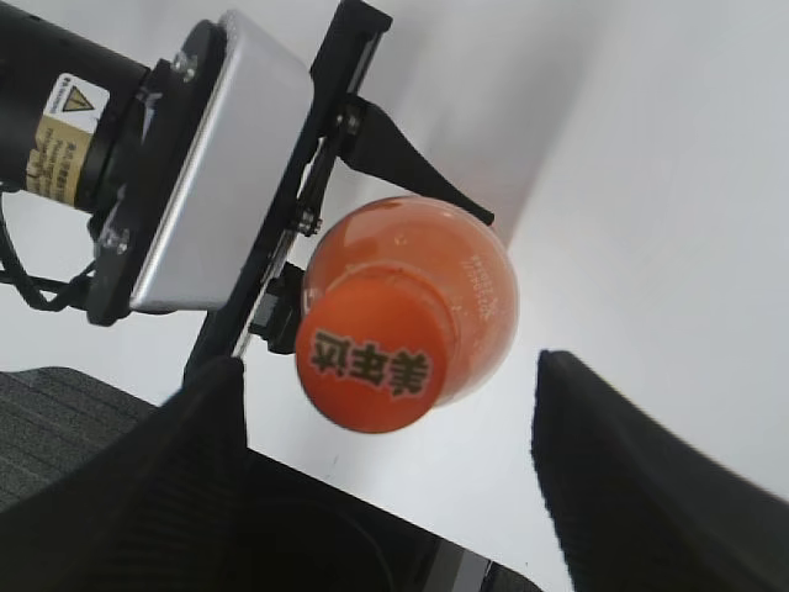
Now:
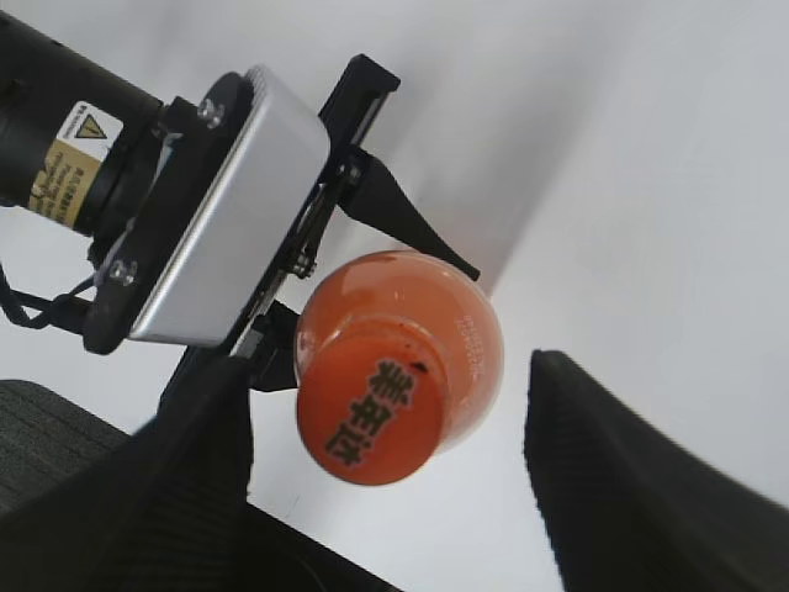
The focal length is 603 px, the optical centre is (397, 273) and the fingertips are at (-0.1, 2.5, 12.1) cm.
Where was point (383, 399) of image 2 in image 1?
[384, 348]
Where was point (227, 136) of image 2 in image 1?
[204, 87]
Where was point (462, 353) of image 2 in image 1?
[471, 294]
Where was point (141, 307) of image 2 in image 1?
[137, 275]
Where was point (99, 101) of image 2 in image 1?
[82, 72]
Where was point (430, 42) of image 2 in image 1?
out of view
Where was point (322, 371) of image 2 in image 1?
[321, 324]
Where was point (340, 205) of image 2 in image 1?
[341, 157]
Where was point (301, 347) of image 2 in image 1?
[307, 304]
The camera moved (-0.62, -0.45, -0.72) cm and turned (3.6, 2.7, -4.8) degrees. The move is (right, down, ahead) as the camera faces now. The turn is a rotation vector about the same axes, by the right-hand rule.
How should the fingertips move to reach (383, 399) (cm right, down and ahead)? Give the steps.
In image 1: (384, 348)
Lens distortion: small
Corrected for the turn = (384, 348) rotated by (-3.6, -2.7, 4.8) degrees = (347, 384)
Parallax in x = 347 - 383 = -36 px
Pixels from centre = 347 - 397 = -50 px
Depth = (focal length × move right - pixels from centre × move ahead) / parallax = (603 × (-0.62) - (-50) × (-0.72)) / (-36) = (-373.86 - 36) / (-36) = -409.86 / (-36) = 11.4 cm
Right of the camera = (x - centre x) × depth / focal length = (383 - 397) × 11.4 / 603 = -0.3 cm
Down from the camera = (y - centre y) × depth / focal length = (399 - 273) × 11.4 / 603 = 2.4 cm
Offset = (right, down, depth) - fingertips = (-0.3, 2.4, 11.4) - (-0.1, 2.5, 12.1) = (-0.2, -0.1, -0.7) cm
Is that point where the fingertips would close? yes
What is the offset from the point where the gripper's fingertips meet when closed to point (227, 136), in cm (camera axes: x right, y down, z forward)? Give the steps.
In image 1: (204, 87)
Lens distortion: small
Corrected for the turn = (204, 87) rotated by (-3.6, -2.7, 4.8) degrees = (191, 109)
Parallax in x = 191 - 227 = -36 px
Pixels from centre = 191 - 397 = -206 px
Depth = (focal length × move right - pixels from centre × move ahead) / parallax = (603 × (-0.62) - (-206) × (-0.72)) / (-36) = (-373.86 - 148.32) / (-36) = -522.18 / (-36) = 14.5 cm
Right of the camera = (x - centre x) × depth / focal length = (227 - 397) × 14.5 / 603 = -4.1 cm
Down from the camera = (y - centre y) × depth / focal length = (136 - 273) × 14.5 / 603 = -3.3 cm
Offset = (right, down, depth) - fingertips = (-4.1, -3.3, 14.5) - (-0.1, 2.5, 12.1) = (-4.0, -5.8, 2.4) cm
Is that point where the fingertips would close? no
